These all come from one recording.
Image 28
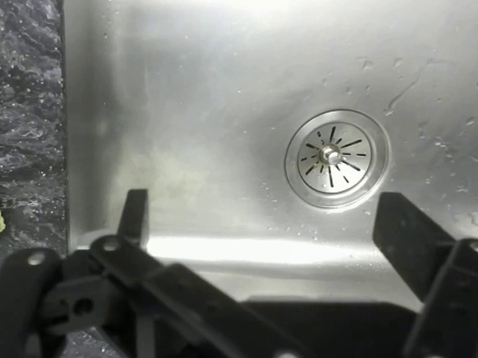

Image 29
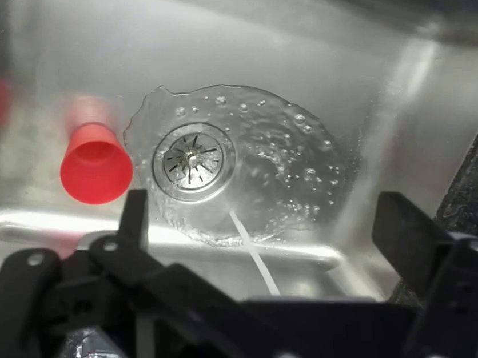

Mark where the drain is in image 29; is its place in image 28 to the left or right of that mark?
Right
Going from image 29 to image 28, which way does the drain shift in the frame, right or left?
Right
